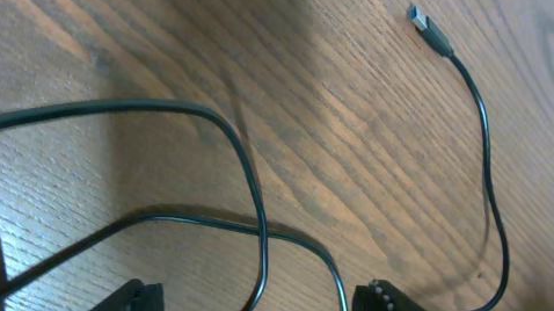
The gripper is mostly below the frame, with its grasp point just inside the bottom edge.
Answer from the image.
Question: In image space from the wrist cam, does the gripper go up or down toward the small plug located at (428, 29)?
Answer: Up.

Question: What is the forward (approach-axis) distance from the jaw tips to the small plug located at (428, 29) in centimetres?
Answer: Around 20.4 cm.

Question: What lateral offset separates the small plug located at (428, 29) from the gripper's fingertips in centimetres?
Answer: 11.6 cm to the right.

